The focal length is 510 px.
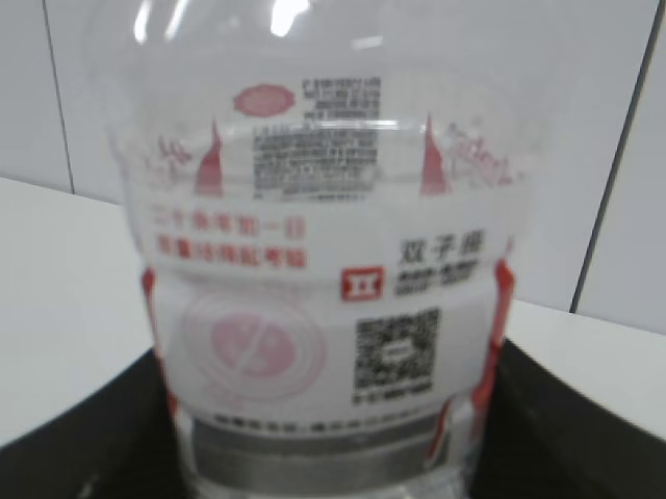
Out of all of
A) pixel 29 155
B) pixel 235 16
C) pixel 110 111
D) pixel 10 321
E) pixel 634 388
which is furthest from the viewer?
pixel 29 155

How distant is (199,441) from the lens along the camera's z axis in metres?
0.076

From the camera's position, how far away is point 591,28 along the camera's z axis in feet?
0.838

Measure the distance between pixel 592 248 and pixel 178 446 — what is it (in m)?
0.279

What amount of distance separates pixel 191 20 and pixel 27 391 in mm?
239

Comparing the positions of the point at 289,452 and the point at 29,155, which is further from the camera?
the point at 29,155

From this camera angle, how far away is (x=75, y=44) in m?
0.389

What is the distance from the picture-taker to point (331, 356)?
0.064 m

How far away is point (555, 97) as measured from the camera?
274 millimetres

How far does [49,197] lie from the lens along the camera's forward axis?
1.337 feet

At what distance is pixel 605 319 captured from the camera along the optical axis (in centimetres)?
31.2

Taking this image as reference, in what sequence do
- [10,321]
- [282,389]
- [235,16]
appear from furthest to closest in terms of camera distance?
[235,16]
[10,321]
[282,389]

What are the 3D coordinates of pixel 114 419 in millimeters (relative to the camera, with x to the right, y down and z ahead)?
(-31, 27, 74)

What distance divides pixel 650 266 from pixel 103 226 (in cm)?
35.3

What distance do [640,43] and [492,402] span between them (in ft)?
0.778

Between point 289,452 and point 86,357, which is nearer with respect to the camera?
point 289,452

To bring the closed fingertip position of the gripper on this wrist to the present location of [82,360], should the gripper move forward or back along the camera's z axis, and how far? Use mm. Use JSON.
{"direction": "forward", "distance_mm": 121}

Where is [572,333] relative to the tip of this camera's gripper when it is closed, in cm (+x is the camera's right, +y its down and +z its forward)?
(12.8, 3.0, 15.4)

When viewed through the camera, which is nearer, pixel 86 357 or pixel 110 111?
pixel 86 357

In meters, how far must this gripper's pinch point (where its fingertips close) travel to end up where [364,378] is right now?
0.055

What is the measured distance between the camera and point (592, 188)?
0.286 m

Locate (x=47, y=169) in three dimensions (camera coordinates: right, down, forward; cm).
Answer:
(-25.7, -5.4, 45.9)

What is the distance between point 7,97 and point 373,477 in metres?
0.490

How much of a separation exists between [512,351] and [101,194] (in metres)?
0.400

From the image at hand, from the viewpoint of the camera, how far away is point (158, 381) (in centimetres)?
8.4

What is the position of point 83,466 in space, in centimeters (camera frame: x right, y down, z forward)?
(-3.0, 2.8, 6.2)

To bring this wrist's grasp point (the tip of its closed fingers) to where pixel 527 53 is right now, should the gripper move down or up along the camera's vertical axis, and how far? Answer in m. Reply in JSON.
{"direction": "up", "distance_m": 0.119}
